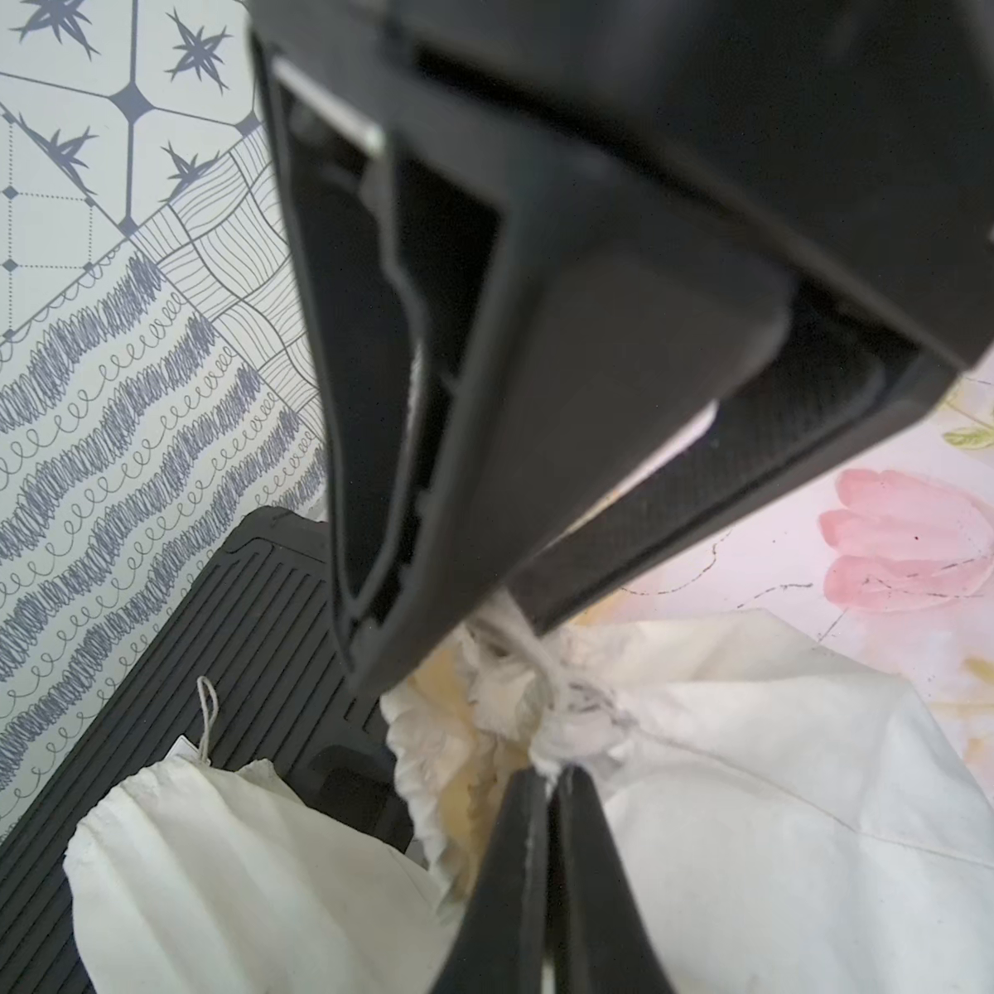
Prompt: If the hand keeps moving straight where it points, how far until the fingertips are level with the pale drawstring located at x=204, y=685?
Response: Around 230 millimeters.

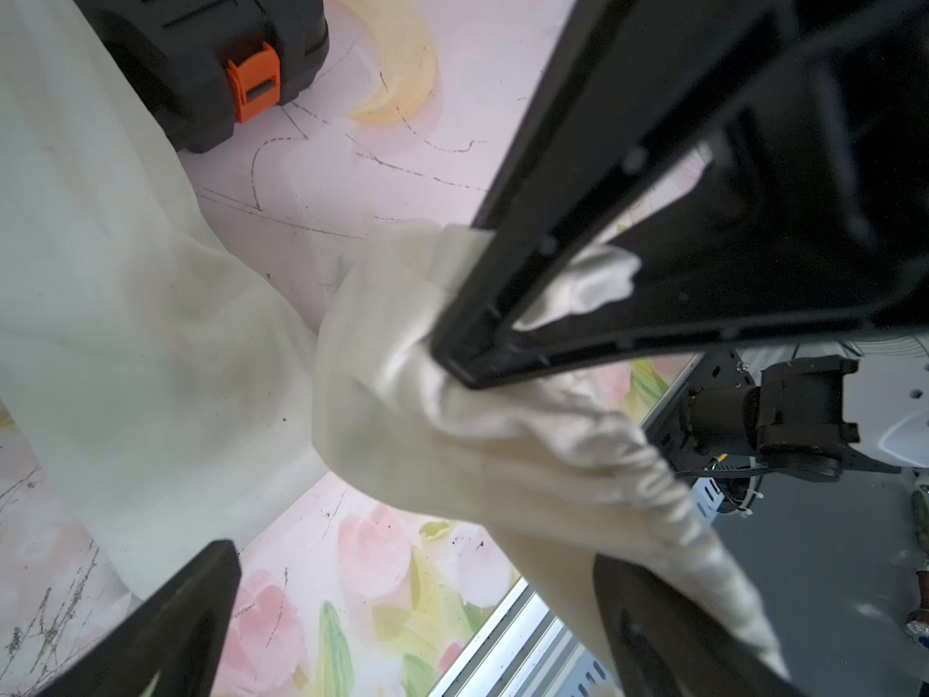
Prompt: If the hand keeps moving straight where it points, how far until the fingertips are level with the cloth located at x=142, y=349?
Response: Around 85 millimeters.

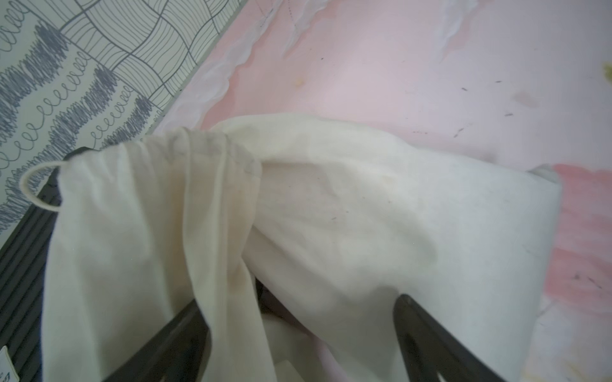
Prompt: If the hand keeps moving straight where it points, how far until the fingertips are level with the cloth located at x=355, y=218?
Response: Around 30 millimeters.

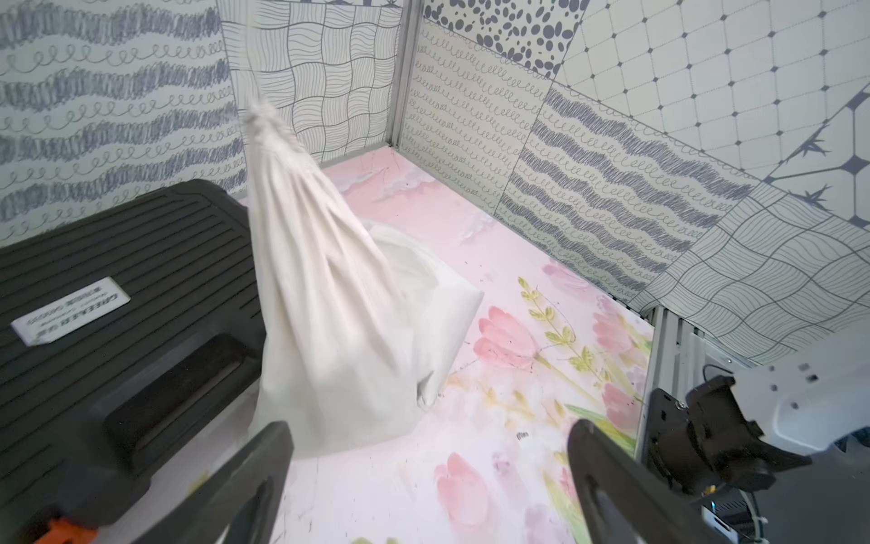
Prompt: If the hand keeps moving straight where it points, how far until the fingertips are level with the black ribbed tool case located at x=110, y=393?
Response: Around 117 millimeters.

